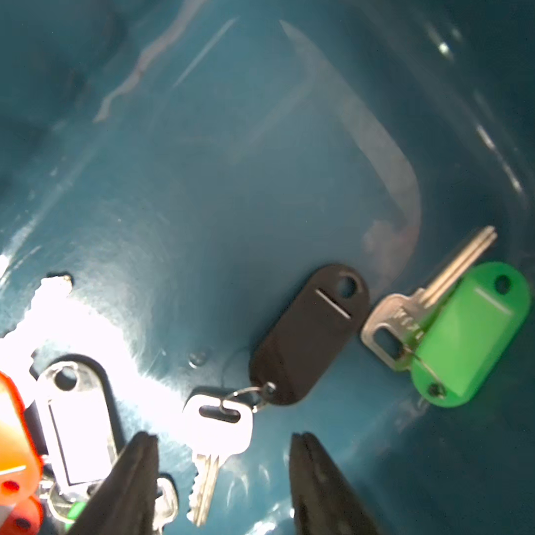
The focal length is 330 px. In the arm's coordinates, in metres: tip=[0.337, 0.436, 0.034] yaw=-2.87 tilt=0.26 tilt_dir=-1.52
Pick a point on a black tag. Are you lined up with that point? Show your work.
Black tag: at (310, 333)
Spot straight below the gripper: (220, 401)
Error right in the image ~ 0.030 m
Error up in the image ~ 0.024 m
Image right, in the arm's axes = (cos(yaw), sin(yaw)) = (cos(-2.87), sin(-2.87)) = (-0.963, -0.268)
Image up, in the arm's axes = (-sin(yaw), cos(yaw)) = (0.268, -0.963)
Move = error right * image right + error up * image up = 0.030 * (-0.963, -0.268) + 0.024 * (0.268, -0.963) = (-0.022, -0.031) m
Target = tip + move = (0.337, 0.436) + (-0.022, -0.031) = (0.315, 0.405) m
Distance to move = sqrt((-0.022)**2 + (-0.031)**2) = 0.038 m
Lined up (within 0.02 m)? 0.038 >= 0.02, so no
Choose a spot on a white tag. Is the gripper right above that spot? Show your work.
White tag: at (78, 425)
Spot straight below the gripper: (220, 401)
Error right in the image ~ -0.047 m
Error up in the image ~ -0.005 m
Image right, in the arm's axes = (cos(yaw), sin(yaw)) = (cos(-2.87), sin(-2.87)) = (-0.963, -0.268)
Image up, in the arm's axes = (-sin(yaw), cos(yaw)) = (0.268, -0.963)
Move = error right * image right + error up * image up = -0.047 * (-0.963, -0.268) + (-0.005) * (0.268, -0.963) = (0.044, 0.017) m
Target = tip + move = (0.337, 0.436) + (0.044, 0.017) = (0.381, 0.453) m
Distance to move = sqrt(0.044**2 + 0.017**2) = 0.047 m
Lined up (within 0.02 m)? 0.047 >= 0.02, so no
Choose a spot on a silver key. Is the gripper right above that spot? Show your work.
Silver key: at (219, 430)
Spot straight below the gripper: (220, 401)
Error right in the image ~ 0.000 m
Error up in the image ~ -0.010 m
Image right, in the arm's axes = (cos(yaw), sin(yaw)) = (cos(-2.87), sin(-2.87)) = (-0.963, -0.268)
Image up, in the arm's axes = (-sin(yaw), cos(yaw)) = (0.268, -0.963)
Move = error right * image right + error up * image up = 0.000 * (-0.963, -0.268) + (-0.010) * (0.268, -0.963) = (-0.003, 0.010) m
Target = tip + move = (0.337, 0.436) + (-0.003, 0.010) = (0.334, 0.446) m
Distance to move = sqrt((-0.003)**2 + 0.010**2) = 0.010 m
Lined up (within 0.02 m)? 0.010 < 0.02, so yes
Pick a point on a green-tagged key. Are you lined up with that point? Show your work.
Green-tagged key: at (469, 336)
Spot straight below the gripper: (220, 401)
Error right in the image ~ 0.080 m
Error up in the image ~ 0.025 m
Image right, in the arm's axes = (cos(yaw), sin(yaw)) = (cos(-2.87), sin(-2.87)) = (-0.963, -0.268)
Image up, in the arm's axes = (-sin(yaw), cos(yaw)) = (0.268, -0.963)
Move = error right * image right + error up * image up = 0.080 * (-0.963, -0.268) + 0.025 * (0.268, -0.963) = (-0.070, -0.046) m
Target = tip + move = (0.337, 0.436) + (-0.070, -0.046) = (0.267, 0.390) m
Distance to move = sqrt((-0.070)**2 + (-0.046)**2) = 0.084 m
Lined up (within 0.02 m)? 0.084 >= 0.02, so no
